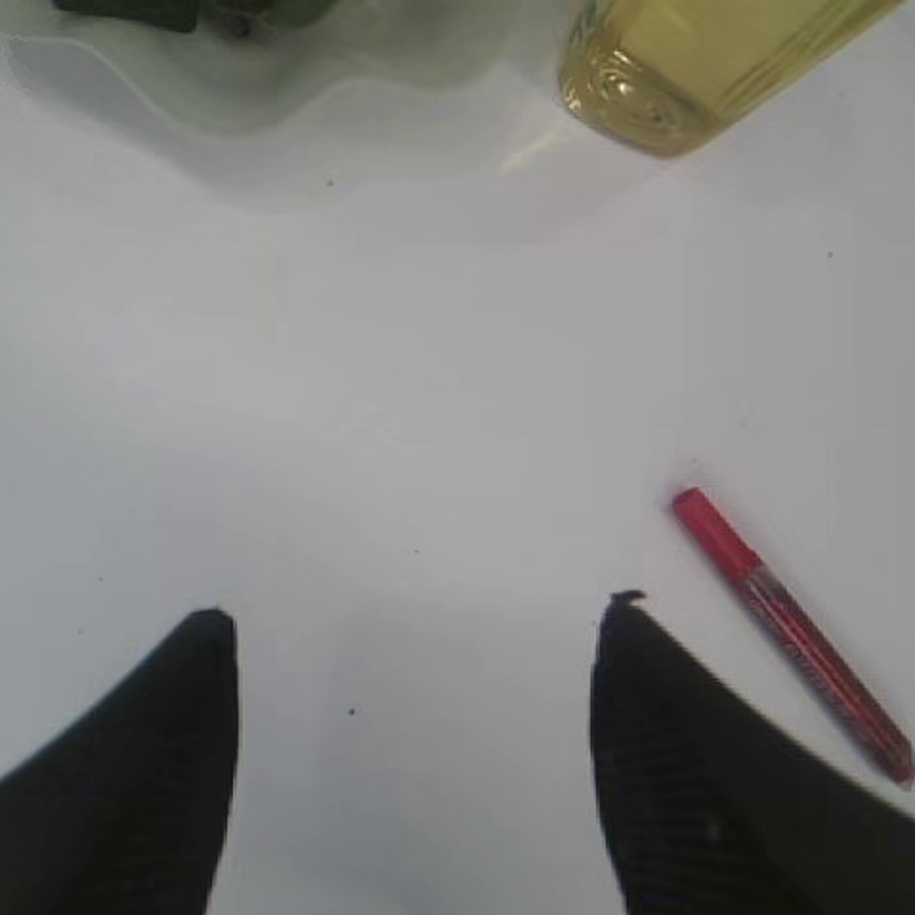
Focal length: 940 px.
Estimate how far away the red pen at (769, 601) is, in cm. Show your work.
Real size: about 12.9 cm
Opposite edges: (681, 493), (912, 777)
Size in pixels = sqrt((912 - 681)^2 + (777 - 493)^2) = 366 px
Depth = focal length * real size / size in pixels = 940 * 12.9 / 366 = 33.1 cm
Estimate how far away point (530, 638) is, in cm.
31.7
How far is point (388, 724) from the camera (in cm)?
30.8
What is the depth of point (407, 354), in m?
0.315
